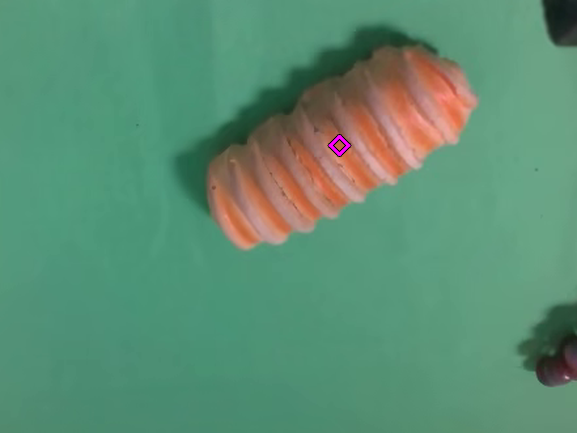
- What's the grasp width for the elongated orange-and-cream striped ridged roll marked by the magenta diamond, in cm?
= 5.9
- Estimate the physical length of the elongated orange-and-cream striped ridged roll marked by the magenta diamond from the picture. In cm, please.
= 14.1
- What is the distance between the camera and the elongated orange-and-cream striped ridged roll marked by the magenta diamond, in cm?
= 37.6
